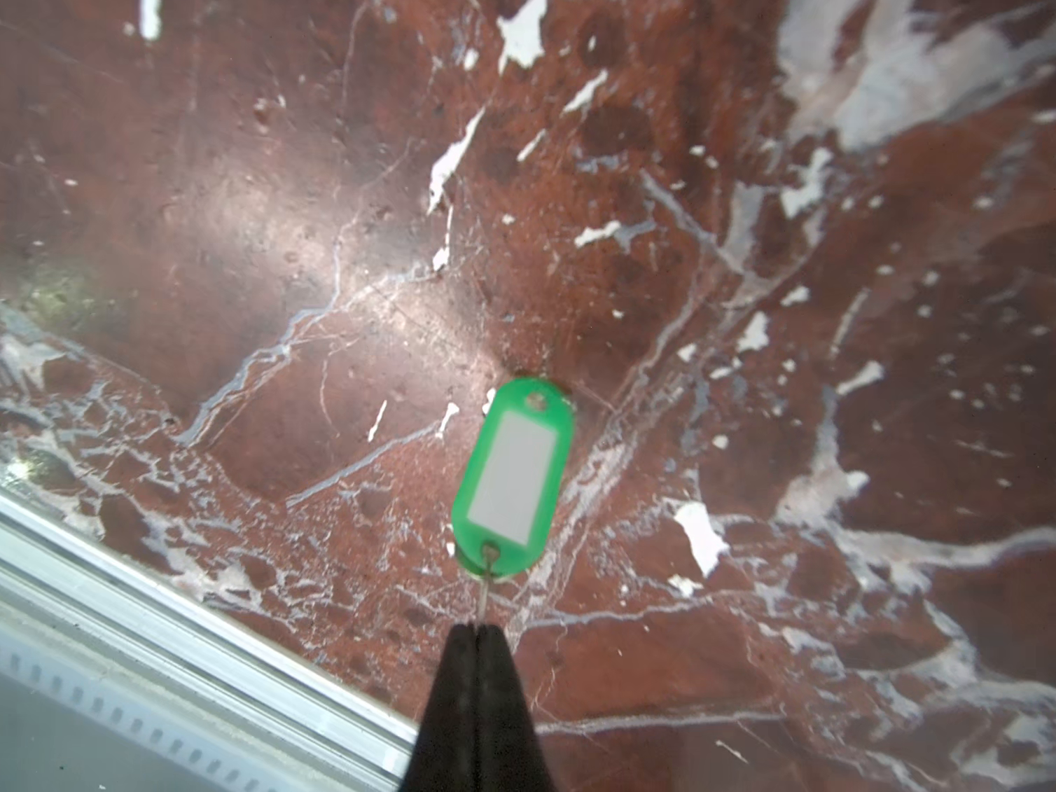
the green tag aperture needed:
0.9 inches
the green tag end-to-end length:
1.7 inches
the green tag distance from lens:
4.4 inches
